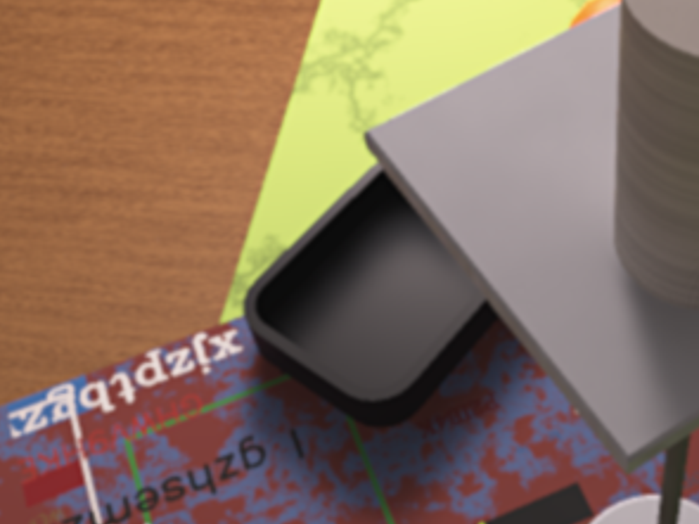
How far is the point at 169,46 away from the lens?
181.2 cm

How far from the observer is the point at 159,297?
154.6cm

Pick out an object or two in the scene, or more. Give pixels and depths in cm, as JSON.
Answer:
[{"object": "tray", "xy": [368, 307], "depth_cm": 67.8}]

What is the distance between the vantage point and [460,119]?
1.081 feet

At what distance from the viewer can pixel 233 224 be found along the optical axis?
62.85 inches

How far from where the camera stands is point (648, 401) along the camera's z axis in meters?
0.27
